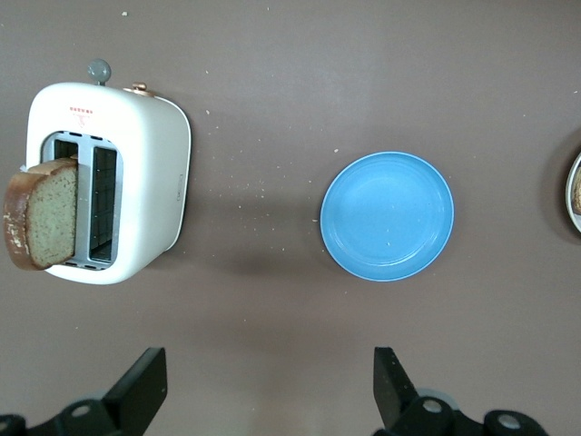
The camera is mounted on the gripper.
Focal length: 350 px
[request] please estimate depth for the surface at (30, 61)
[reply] I'd estimate 49.7 cm.
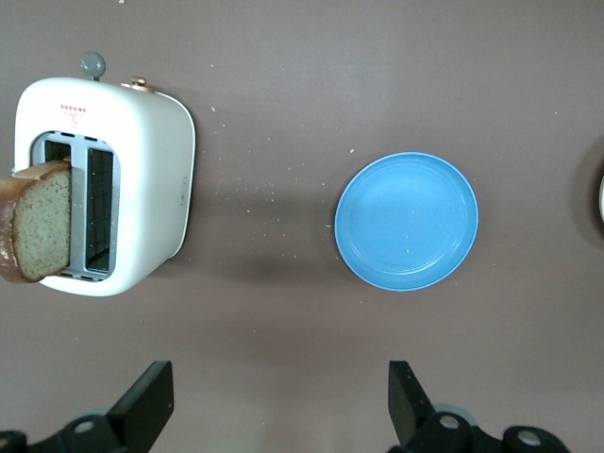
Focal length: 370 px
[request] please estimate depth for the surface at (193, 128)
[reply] I'd estimate 48.9 cm.
